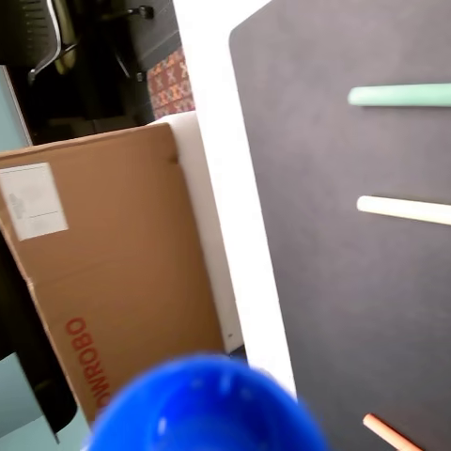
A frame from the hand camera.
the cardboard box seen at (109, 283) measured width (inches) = 8.6
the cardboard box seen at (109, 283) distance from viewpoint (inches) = 16.5
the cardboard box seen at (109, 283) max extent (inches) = 12.8
